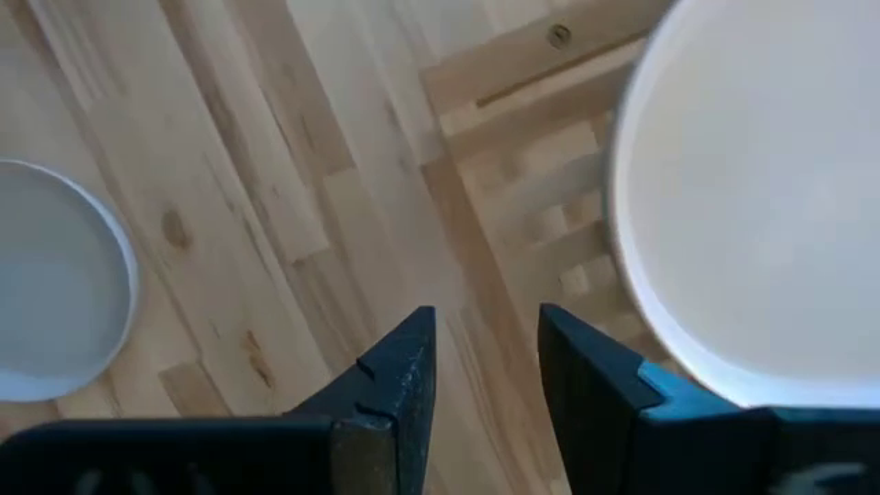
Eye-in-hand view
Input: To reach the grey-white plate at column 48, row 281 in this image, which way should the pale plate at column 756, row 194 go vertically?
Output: down
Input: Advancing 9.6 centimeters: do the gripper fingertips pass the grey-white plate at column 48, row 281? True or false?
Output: false
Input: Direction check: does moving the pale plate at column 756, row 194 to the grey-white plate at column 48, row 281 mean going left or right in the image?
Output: left
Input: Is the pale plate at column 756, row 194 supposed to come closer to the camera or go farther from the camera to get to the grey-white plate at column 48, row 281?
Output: farther
